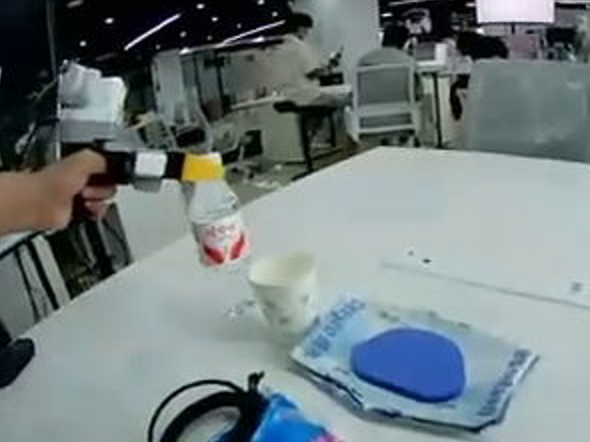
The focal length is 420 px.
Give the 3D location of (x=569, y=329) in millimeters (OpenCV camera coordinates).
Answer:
(272, 108, 352)

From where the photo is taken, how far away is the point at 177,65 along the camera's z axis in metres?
5.592

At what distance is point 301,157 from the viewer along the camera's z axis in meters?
4.423

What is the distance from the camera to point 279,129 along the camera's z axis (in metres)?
4.624

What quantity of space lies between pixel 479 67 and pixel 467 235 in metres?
0.785

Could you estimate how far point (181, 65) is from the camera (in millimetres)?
5613

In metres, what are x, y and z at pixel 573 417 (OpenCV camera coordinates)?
(0.213, 0.156, 0.255)

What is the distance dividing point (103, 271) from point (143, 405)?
0.722 metres

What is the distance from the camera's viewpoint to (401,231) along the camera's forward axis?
66.2cm

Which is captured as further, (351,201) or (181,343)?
(351,201)

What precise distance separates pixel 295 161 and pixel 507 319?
417.6 centimetres

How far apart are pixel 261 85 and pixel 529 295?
5.507 metres

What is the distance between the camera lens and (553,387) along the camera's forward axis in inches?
11.47

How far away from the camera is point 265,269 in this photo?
456mm

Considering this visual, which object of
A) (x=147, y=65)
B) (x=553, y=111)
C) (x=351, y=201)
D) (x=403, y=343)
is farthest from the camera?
(x=147, y=65)

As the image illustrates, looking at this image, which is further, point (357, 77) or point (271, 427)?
point (357, 77)

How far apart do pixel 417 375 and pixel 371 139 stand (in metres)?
2.887

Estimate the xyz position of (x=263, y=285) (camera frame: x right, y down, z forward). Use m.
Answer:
(-0.032, 0.062, 0.414)

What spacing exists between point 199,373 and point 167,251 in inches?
16.32

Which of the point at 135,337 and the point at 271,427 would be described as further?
the point at 135,337

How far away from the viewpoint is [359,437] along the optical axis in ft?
1.008

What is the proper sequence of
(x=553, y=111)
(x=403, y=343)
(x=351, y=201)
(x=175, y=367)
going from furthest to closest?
(x=553, y=111) → (x=351, y=201) → (x=175, y=367) → (x=403, y=343)

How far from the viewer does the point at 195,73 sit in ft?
18.532
